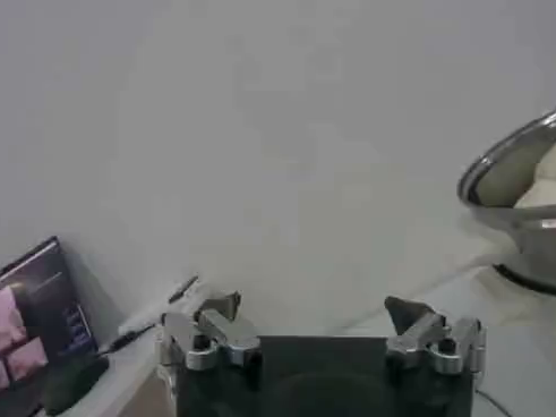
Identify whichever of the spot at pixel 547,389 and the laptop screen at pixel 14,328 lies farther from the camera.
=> the laptop screen at pixel 14,328
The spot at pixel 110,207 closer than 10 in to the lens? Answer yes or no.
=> no
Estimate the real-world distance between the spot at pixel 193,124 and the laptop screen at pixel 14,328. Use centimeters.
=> 57.9 cm
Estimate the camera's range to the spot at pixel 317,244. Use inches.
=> 27.5 in
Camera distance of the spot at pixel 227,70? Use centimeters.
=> 66.1 cm
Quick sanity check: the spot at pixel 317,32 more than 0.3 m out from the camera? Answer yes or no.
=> yes
